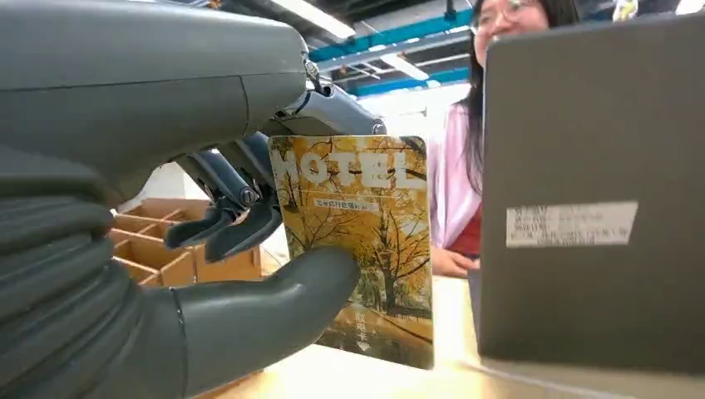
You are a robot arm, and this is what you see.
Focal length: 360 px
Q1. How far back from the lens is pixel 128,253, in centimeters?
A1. 29.4

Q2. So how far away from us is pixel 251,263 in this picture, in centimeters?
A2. 28.6

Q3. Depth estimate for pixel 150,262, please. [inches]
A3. 11.1

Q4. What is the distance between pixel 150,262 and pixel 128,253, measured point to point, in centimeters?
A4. 2.9

